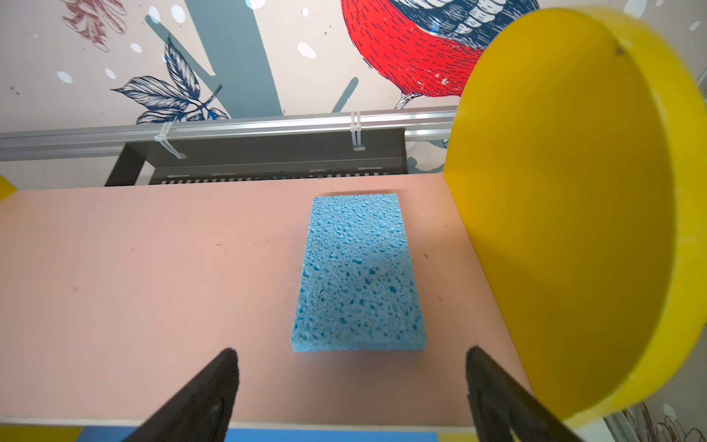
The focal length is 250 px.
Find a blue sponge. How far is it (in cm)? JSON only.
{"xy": [359, 310], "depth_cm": 14.5}
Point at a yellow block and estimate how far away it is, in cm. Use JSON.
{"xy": [575, 174], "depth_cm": 9.7}
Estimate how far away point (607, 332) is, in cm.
8.5
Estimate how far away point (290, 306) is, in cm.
16.6
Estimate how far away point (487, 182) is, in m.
0.17
